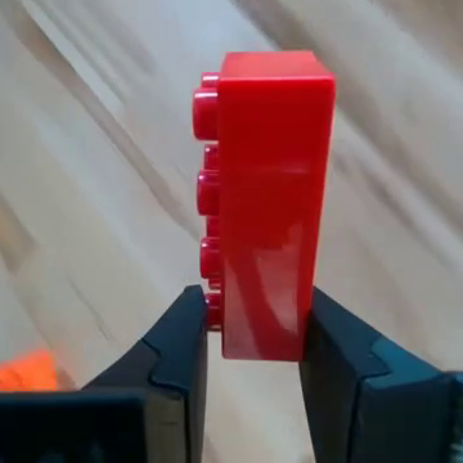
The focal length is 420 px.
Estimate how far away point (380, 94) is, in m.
0.186
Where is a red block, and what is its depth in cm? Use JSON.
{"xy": [264, 207], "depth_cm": 7.6}
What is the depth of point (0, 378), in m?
0.251
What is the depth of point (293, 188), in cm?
7.4
